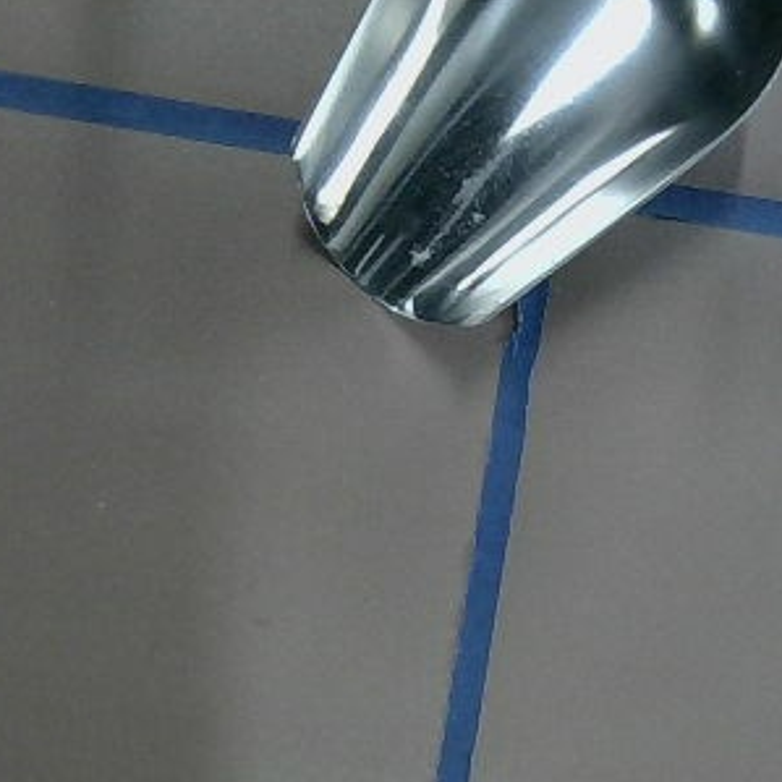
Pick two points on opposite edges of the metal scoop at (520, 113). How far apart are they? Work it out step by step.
Real span ~ 11.4 cm
Edges: (312, 113), (744, 113)
Apparent span = 744 - 312 = 432 px
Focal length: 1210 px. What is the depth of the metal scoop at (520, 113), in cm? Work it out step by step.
Depth = focal length * real span / apparent span = 1210 * 11.4 / 432 = 31.9 cm
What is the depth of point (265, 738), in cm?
35.7
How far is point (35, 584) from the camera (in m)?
0.349
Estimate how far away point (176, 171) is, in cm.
34.0
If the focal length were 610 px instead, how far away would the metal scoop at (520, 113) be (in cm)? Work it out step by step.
Depth = focal length * real span / apparent span = 610 * 11.4 / 432 = 16.1 cm
